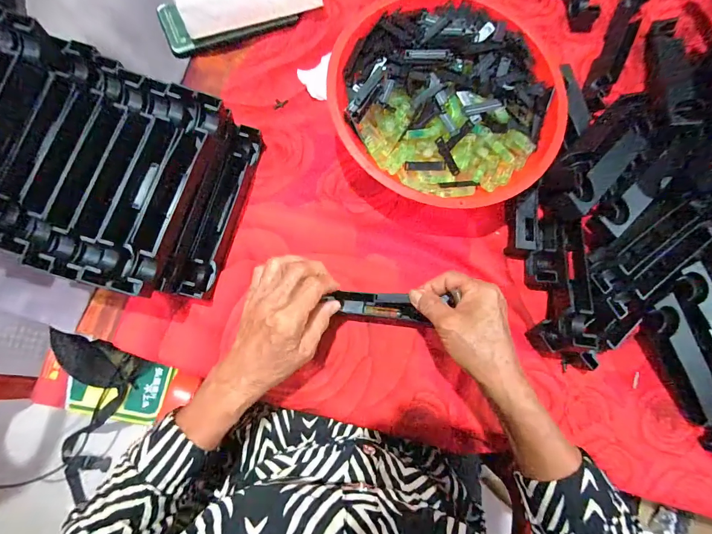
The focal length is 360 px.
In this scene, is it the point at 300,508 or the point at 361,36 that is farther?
the point at 361,36

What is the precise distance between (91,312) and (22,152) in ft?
0.532

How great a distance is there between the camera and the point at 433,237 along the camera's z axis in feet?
1.332

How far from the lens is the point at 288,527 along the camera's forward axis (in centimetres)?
22.0

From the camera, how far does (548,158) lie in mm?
370

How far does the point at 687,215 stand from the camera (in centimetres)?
40.7

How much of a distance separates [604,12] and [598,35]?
0.034m

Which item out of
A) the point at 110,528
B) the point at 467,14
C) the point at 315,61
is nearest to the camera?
the point at 110,528

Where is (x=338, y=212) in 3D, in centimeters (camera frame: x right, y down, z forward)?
(-1.9, -6.0, 39.4)

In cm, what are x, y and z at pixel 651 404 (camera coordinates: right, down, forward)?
(34.6, 16.1, 41.9)

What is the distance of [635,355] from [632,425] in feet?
0.263

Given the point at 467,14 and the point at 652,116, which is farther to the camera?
the point at 652,116

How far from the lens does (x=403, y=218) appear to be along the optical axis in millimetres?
403

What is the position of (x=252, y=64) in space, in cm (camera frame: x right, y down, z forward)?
(-12.9, -25.3, 44.4)

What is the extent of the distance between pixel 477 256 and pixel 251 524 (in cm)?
33.2

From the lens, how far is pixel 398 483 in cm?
31.6

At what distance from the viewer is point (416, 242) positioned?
40.1cm

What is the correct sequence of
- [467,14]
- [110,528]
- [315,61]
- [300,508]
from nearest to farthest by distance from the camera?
[300,508]
[110,528]
[467,14]
[315,61]

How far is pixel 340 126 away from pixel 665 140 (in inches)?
15.26

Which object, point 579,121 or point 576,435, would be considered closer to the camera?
point 576,435

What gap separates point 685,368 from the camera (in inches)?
15.41

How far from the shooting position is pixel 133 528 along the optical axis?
27.1cm

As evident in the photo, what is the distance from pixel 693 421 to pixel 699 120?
0.343 m
